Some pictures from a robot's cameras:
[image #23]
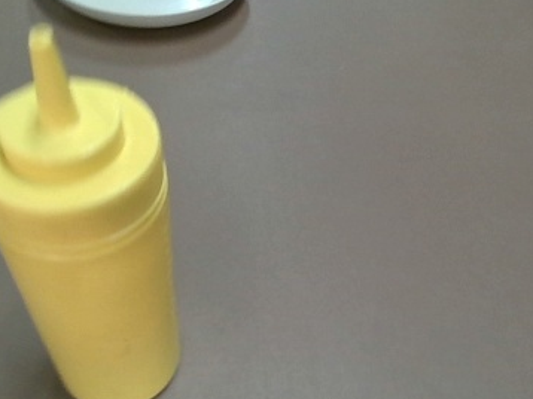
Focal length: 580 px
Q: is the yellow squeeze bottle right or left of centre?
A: left
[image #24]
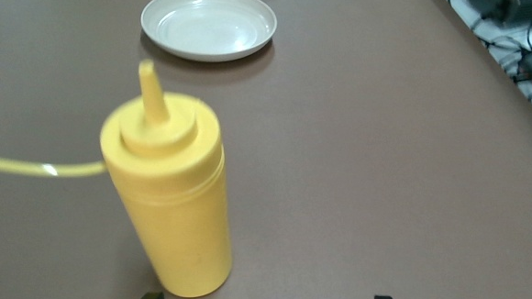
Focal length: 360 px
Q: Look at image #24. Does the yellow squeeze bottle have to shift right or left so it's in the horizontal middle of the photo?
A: right
